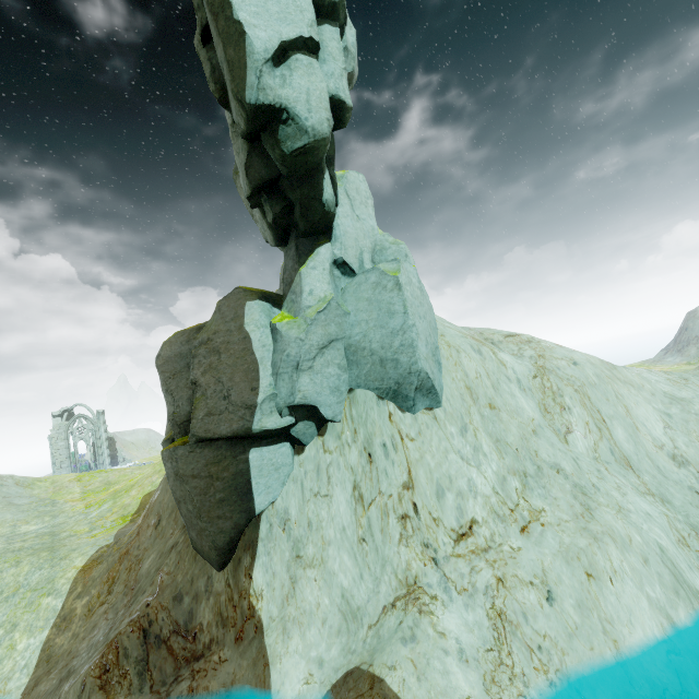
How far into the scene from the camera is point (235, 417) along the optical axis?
14055mm

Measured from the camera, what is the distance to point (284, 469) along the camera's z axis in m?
14.9

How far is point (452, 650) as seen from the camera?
9984 millimetres

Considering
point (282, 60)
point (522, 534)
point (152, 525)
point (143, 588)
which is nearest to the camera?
point (282, 60)

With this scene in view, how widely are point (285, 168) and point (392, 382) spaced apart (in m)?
9.08

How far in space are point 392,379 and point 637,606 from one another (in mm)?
10238

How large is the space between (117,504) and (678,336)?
61.4 metres

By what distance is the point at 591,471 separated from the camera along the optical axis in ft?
44.2

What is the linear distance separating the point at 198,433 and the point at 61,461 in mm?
53348

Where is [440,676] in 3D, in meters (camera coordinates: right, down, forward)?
(2.48, 8.88, 9.49)

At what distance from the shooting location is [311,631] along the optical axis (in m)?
12.1

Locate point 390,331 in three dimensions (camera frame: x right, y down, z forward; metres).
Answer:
(1.65, -0.72, 14.04)

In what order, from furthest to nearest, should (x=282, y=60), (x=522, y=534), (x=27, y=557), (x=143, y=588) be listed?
(x=27, y=557) > (x=143, y=588) > (x=522, y=534) > (x=282, y=60)

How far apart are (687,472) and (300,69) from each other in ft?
69.6

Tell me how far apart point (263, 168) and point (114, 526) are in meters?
24.8

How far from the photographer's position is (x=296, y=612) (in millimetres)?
12422

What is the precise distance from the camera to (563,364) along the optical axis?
16500 millimetres

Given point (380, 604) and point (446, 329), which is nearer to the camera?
point (380, 604)

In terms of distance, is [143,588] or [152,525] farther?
[152,525]

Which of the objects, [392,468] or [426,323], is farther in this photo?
[426,323]

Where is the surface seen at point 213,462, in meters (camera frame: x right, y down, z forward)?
(-5.55, 4.61, 14.26)

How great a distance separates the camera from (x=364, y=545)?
13.0m

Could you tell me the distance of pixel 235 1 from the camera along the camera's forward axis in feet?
34.8
